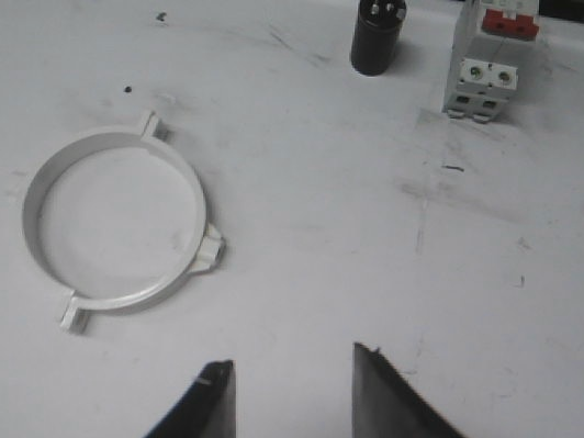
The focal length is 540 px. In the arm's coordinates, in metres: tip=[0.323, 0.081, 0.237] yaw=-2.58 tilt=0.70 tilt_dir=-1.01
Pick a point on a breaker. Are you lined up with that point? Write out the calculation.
Breaker: pixel (495, 30)
Going straight down, the gripper lands at: (299, 429)
Error right in the image ~ 0.119 m
Error up in the image ~ 0.217 m
Image right, in the arm's axes = (cos(yaw), sin(yaw)) = (cos(-2.58), sin(-2.58)) = (-0.846, -0.533)
Image up, in the arm's axes = (-sin(yaw), cos(yaw)) = (0.533, -0.846)
Move = error right * image right + error up * image up = 0.119 * (-0.846, -0.533) + 0.217 * (0.533, -0.846) = (0.015, -0.247) m
New position = tip + move = (0.323, 0.081) + (0.015, -0.247) = (0.338, -0.166) m
Length of the move = sqrt(0.015**2 + (-0.247)**2) = 0.247 m
Lined up (within 0.02 m)? 0.247 >= 0.02, so no
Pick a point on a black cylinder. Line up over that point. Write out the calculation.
Black cylinder: pixel (383, 33)
Going straight down, the gripper lands at: (299, 429)
Error right in the image ~ 0.059 m
Error up in the image ~ 0.238 m
Image right, in the arm's axes = (cos(yaw), sin(yaw)) = (cos(-2.58), sin(-2.58)) = (-0.846, -0.533)
Image up, in the arm's axes = (-sin(yaw), cos(yaw)) = (0.533, -0.846)
Move = error right * image right + error up * image up = 0.059 * (-0.846, -0.533) + 0.238 * (0.533, -0.846) = (0.077, -0.233) m
New position = tip + move = (0.323, 0.081) + (0.077, -0.233) = (0.400, -0.152) m
Length of the move = sqrt(0.077**2 + (-0.233)**2) = 0.245 m
Lined up to begin with (within 0.02 m)? 0.245 >= 0.02, so no
